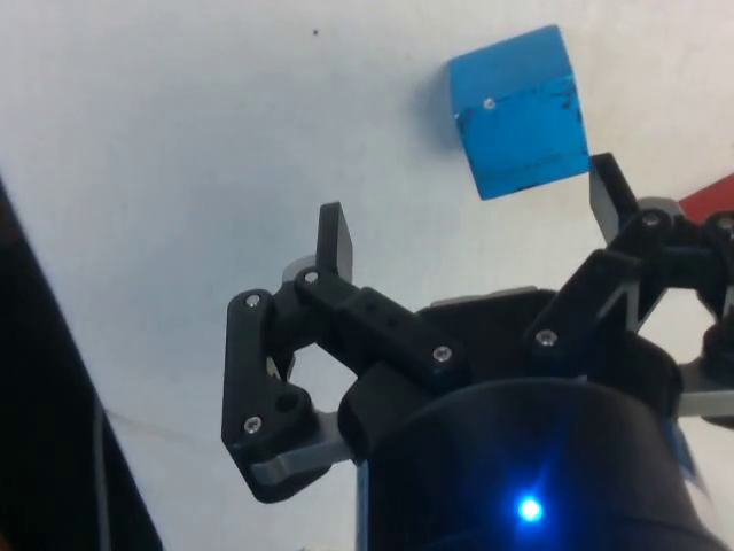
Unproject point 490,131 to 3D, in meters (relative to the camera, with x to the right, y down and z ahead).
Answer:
(0.051, -0.066, 0.296)

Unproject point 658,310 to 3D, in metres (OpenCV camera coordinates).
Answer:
(0.177, 0.014, 0.431)

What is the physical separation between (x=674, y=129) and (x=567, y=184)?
0.186 ft

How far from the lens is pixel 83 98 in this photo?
0.350 m

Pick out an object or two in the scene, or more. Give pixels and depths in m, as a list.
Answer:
- blue block (517, 110): 0.289 m

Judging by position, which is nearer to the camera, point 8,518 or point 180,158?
point 180,158

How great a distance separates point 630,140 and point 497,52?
8.8 centimetres

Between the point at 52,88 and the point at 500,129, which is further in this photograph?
the point at 52,88

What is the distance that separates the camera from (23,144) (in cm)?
37.1

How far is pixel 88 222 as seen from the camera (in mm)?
404

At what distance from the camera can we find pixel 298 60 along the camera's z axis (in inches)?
13.04

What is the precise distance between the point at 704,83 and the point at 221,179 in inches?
9.65

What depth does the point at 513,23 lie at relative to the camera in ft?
1.032

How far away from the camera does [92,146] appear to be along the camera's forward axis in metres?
0.369

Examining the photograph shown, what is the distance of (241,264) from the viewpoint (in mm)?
421

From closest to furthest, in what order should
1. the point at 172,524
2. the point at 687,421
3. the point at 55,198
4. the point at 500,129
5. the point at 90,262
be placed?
the point at 500,129
the point at 55,198
the point at 90,262
the point at 687,421
the point at 172,524

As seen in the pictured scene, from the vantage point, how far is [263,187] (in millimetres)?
382

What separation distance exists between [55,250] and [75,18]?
150mm
